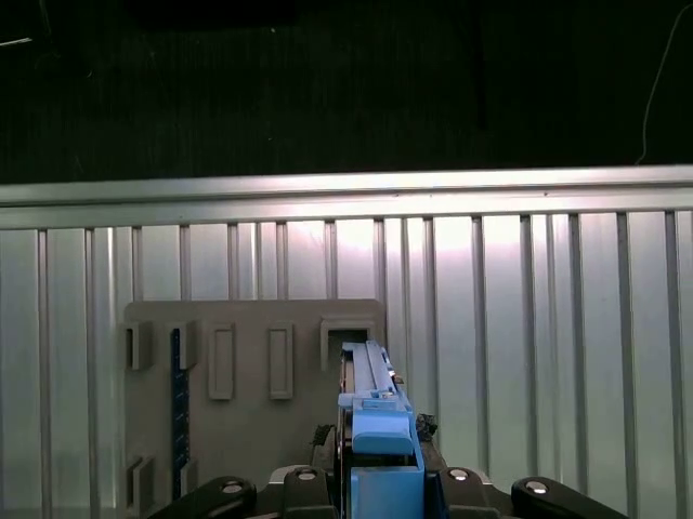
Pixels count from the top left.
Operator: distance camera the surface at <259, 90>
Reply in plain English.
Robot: The distance from the camera to the surface at <259, 90> is 116.2 centimeters.
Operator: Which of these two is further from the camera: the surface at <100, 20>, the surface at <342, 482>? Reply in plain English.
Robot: Of the surface at <100, 20> and the surface at <342, 482>, the one sitting further away is the surface at <100, 20>.
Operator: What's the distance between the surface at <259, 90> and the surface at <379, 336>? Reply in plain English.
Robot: The distance separating the surface at <259, 90> and the surface at <379, 336> is roughly 101.7 centimeters.
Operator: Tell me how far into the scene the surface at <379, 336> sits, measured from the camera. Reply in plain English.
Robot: Relative to the camera, the surface at <379, 336> sits at a depth of 33.7 centimeters.
